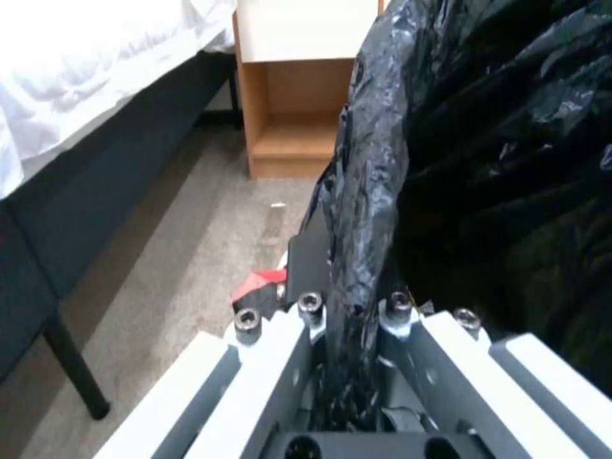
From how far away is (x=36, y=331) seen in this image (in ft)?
1.25

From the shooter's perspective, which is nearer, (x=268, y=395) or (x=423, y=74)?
(x=268, y=395)

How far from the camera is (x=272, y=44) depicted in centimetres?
83.6

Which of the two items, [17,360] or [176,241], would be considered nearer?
[17,360]

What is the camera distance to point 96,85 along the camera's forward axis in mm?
428

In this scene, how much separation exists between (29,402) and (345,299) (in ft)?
2.29

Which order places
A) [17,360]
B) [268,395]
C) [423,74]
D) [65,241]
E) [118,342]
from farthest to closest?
[118,342]
[65,241]
[17,360]
[423,74]
[268,395]

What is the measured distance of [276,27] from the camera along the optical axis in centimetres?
81.6

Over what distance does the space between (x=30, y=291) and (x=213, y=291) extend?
13.75 inches

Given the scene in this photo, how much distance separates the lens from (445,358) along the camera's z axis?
0.08m

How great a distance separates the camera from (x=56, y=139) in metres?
0.37

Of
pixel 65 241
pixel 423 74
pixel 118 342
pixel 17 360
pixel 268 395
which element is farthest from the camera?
pixel 118 342

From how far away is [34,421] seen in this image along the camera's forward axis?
0.51 meters

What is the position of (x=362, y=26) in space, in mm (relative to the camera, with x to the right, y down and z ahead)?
(148, -388, 791)

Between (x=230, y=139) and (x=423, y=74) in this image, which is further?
(x=230, y=139)

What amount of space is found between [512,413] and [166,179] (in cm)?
111.7

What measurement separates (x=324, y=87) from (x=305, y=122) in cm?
13.3

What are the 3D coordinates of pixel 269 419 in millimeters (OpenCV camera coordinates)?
(-8, 32, 69)

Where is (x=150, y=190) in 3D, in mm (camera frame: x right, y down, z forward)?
(-497, -94, 1003)

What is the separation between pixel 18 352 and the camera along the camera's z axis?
1.179ft

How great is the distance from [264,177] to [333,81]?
0.40m

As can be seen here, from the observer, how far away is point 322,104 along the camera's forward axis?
120.1 centimetres

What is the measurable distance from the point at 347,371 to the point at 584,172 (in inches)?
6.97
